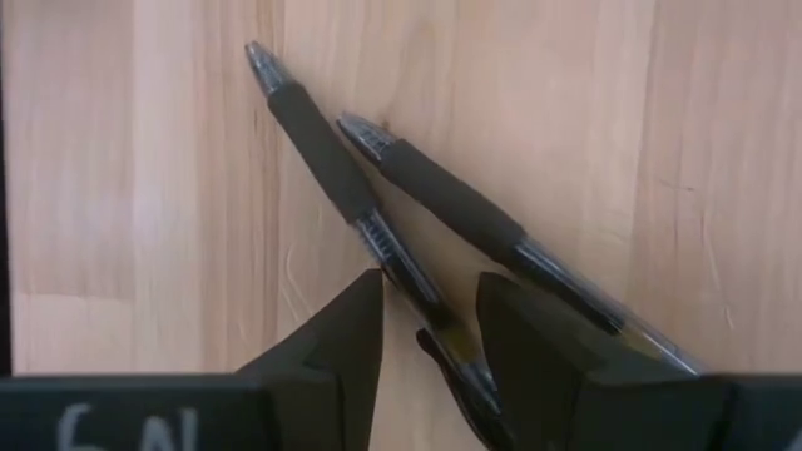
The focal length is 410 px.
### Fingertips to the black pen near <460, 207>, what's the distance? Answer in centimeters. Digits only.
3.0

